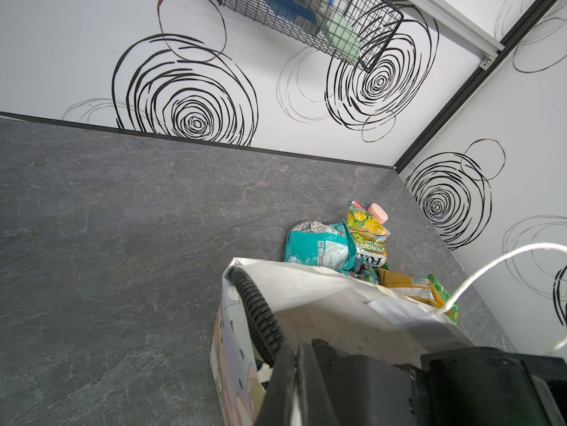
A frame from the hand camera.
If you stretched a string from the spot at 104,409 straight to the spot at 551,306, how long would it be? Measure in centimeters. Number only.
92.3
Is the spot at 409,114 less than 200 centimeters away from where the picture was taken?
yes
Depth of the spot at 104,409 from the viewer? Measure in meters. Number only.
0.281
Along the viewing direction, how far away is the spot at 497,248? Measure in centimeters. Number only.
66.0
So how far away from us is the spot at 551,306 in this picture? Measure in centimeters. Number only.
55.7
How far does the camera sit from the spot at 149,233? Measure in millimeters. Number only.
419
